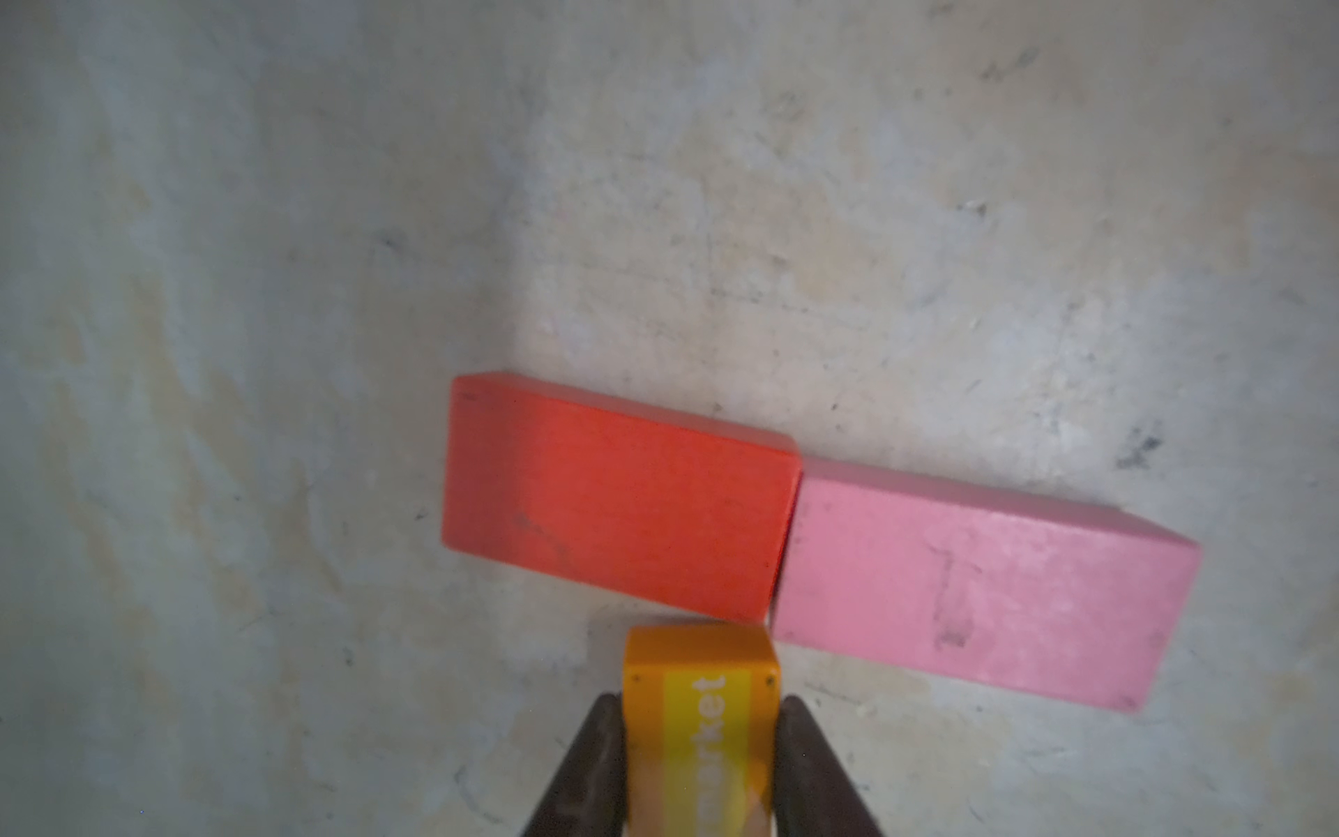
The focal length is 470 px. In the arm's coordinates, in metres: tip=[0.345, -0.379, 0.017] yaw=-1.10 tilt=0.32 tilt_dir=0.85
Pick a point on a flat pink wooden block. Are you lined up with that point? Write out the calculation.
Flat pink wooden block: at (978, 586)
Spot straight below the gripper: (683, 703)
Offset right in the image ≈ 0.048 m
Offset up in the image ≈ 0.032 m
Image right, in the arm's axes = (cos(yaw), sin(yaw)) = (cos(-1.10), sin(-1.10)) = (0.454, -0.891)
Image up, in the arm's axes = (-sin(yaw), cos(yaw)) = (0.891, 0.454)
Move = offset right × image right + offset up × image up = 0.048 × (0.454, -0.891) + 0.032 × (0.891, 0.454) = (0.050, -0.028) m
Goal = tip + move = (0.345, -0.379) + (0.050, -0.028) = (0.395, -0.407) m
Length of the move = √(0.050² + (-0.028)²) = 0.057 m
Lined up (within 0.02 m)? 0.057 ≥ 0.02, so no
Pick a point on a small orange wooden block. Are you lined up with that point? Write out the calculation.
Small orange wooden block: at (699, 674)
Spot straight below the gripper: (683, 703)
Offset right in the image ≈ 0.005 m
Offset up in the image ≈ 0.016 m
Image right, in the arm's axes = (cos(yaw), sin(yaw)) = (cos(-1.10), sin(-1.10)) = (0.454, -0.891)
Image up, in the arm's axes = (-sin(yaw), cos(yaw)) = (0.891, 0.454)
Move = offset right × image right + offset up × image up = 0.005 × (0.454, -0.891) + 0.016 × (0.891, 0.454) = (0.017, 0.003) m
Goal = tip + move = (0.345, -0.379) + (0.017, 0.003) = (0.362, -0.376) m
Length of the move = √(0.017² + 0.003²) = 0.017 m
Lined up (within 0.02 m)? 0.017 < 0.02, so yes
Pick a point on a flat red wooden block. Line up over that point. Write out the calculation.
Flat red wooden block: at (616, 499)
Spot straight below the gripper: (683, 703)
Offset right in the image ≈ -0.009 m
Offset up in the image ≈ 0.044 m
Image right, in the arm's axes = (cos(yaw), sin(yaw)) = (cos(-1.10), sin(-1.10)) = (0.454, -0.891)
Image up, in the arm's axes = (-sin(yaw), cos(yaw)) = (0.891, 0.454)
Move = offset right × image right + offset up × image up = -0.009 × (0.454, -0.891) + 0.044 × (0.891, 0.454) = (0.035, 0.028) m
Goal = tip + move = (0.345, -0.379) + (0.035, 0.028) = (0.380, -0.351) m
Length of the move = √(0.035² + 0.028²) = 0.045 m
Lined up before moving (within 0.02 m)? 0.045 ≥ 0.02, so no
